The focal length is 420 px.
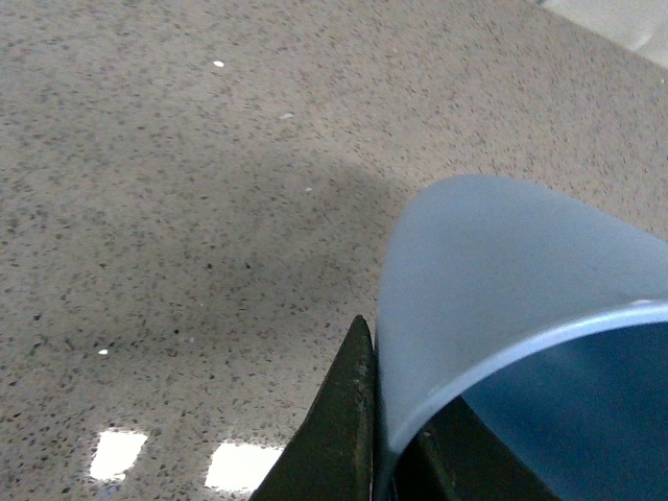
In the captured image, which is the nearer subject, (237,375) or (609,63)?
(237,375)

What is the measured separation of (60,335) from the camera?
0.178 meters

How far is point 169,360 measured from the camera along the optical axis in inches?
7.48

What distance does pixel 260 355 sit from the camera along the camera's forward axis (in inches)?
8.03

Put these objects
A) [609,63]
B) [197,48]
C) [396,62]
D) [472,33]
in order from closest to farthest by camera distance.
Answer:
[197,48]
[396,62]
[472,33]
[609,63]

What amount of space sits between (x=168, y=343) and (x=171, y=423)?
0.035m

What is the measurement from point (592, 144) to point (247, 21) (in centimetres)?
25.9

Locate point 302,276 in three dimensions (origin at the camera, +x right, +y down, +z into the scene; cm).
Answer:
(-1.6, 1.0, 21.8)

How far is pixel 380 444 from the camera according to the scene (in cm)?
7.0

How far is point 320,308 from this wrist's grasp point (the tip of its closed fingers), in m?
0.118

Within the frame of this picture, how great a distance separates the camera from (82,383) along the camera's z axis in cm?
17.7

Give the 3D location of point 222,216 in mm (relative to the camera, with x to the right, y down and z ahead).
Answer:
(-56, -20, 210)

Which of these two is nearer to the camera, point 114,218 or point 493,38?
point 114,218

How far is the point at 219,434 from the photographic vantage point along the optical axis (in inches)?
7.54

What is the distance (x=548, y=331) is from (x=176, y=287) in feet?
0.567

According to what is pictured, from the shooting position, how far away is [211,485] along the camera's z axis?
0.187 meters

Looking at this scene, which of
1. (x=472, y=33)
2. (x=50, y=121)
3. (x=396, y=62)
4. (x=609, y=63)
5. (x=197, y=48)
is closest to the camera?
(x=50, y=121)

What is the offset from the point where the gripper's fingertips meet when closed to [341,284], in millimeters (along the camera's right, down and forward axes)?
(-6, -4, 122)

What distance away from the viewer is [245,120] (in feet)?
0.732

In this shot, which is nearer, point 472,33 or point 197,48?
point 197,48

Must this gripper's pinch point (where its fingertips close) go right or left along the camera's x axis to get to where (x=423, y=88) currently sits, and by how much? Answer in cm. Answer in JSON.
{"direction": "right", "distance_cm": 4.7}

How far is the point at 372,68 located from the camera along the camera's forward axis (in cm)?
25.7

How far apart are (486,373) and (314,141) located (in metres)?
0.195

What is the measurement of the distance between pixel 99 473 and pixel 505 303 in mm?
185

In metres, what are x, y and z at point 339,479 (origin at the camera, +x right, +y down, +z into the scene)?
(0.001, 0.030, 0.057)

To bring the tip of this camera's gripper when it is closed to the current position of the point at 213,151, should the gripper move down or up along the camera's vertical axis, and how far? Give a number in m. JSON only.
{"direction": "up", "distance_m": 0.073}

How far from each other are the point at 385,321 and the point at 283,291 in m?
0.128
